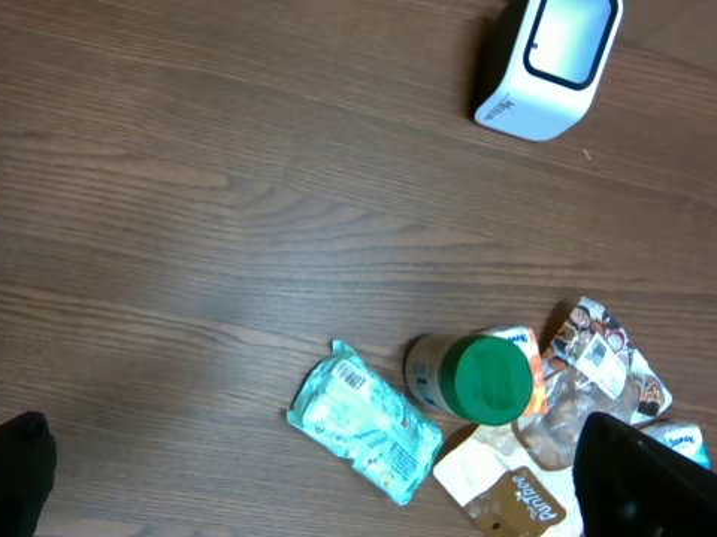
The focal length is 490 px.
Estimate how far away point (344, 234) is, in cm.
43.1
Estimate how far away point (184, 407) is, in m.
0.386
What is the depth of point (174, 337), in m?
0.390
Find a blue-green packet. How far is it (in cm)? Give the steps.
Position in the image: (351, 412)
Opposite edges: (309, 377), (431, 468)
Size in pixels = √((431 − 309)² + (468 − 377)²) = 152 px
Real size ≈ 12.2 cm
Depth = focal length × real size / size in pixels = 490 × 12.2 / 152 = 39.3 cm
